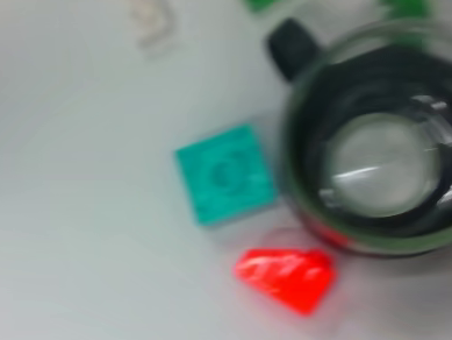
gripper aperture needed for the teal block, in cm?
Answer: 3.3
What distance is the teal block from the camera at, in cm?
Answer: 28.0
